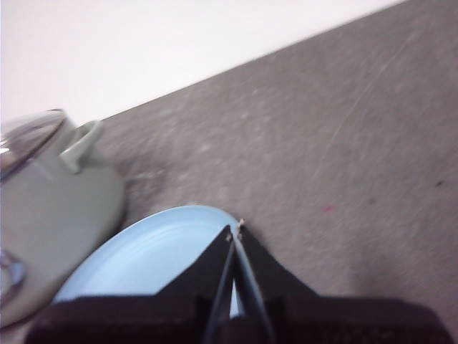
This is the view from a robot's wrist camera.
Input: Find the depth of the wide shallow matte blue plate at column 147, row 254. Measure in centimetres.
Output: 33.4 centimeters
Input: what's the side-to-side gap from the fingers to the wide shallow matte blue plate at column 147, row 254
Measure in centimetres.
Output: left 9.0 centimeters
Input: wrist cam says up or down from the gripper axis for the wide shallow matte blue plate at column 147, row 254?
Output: down
